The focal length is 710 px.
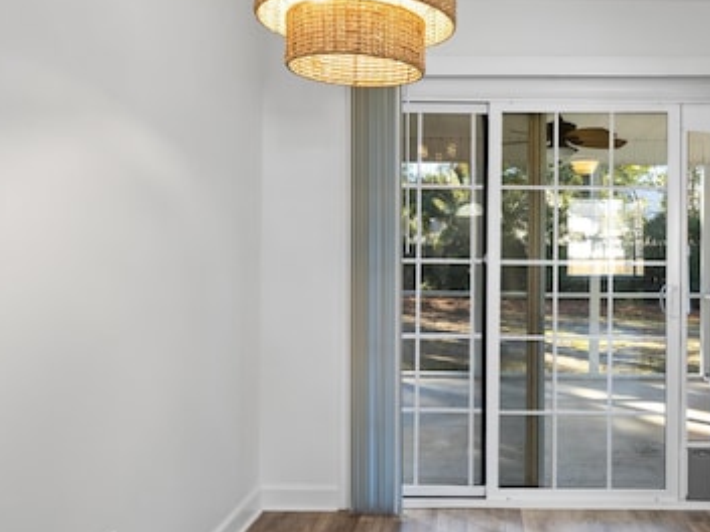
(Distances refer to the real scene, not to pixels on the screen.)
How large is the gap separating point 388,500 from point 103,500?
1.65 metres

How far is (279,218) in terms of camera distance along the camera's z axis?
3.51 metres

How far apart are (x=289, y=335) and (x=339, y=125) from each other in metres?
1.04

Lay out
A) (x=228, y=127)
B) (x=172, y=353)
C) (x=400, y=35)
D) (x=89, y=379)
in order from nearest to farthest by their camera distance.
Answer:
1. (x=400, y=35)
2. (x=89, y=379)
3. (x=172, y=353)
4. (x=228, y=127)

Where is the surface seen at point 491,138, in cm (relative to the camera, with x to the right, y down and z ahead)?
(68, -63, 344)

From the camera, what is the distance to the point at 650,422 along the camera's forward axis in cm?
337

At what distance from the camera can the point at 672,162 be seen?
3.32 meters

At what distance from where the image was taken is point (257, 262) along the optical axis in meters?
3.46

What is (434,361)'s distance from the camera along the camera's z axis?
11.6ft

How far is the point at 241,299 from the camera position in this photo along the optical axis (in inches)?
126

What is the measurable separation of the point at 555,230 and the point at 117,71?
2.15 metres

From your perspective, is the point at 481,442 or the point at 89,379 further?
the point at 481,442

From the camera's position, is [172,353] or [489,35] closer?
[172,353]

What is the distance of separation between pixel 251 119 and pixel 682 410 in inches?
98.4

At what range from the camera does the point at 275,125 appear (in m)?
3.51

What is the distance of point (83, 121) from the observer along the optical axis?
6.22 ft

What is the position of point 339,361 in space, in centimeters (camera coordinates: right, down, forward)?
(-6, 46, 347)

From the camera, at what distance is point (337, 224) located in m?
3.47

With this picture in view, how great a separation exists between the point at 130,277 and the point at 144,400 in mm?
385

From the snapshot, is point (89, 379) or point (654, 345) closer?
point (89, 379)

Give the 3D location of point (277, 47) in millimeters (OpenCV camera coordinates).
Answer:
(-362, -1055, 3503)

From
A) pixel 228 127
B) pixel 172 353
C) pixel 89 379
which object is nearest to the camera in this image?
pixel 89 379

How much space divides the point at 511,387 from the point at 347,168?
1.35 metres
